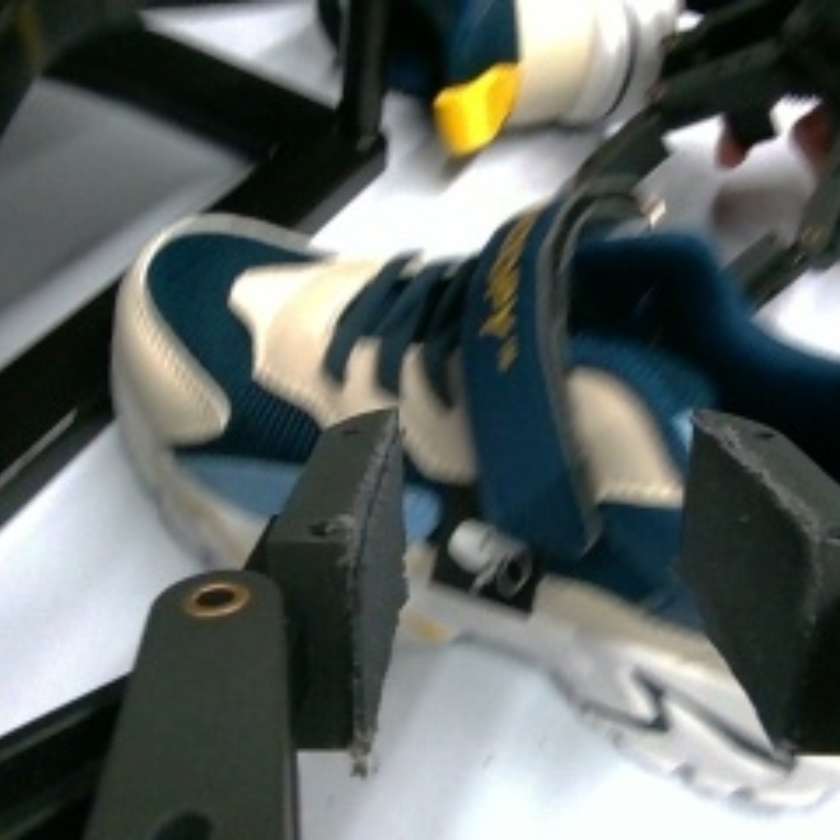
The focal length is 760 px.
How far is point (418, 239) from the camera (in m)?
0.284
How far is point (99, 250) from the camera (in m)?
0.254
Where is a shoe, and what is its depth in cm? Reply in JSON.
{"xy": [544, 348], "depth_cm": 13.8}
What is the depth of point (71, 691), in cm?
17.0
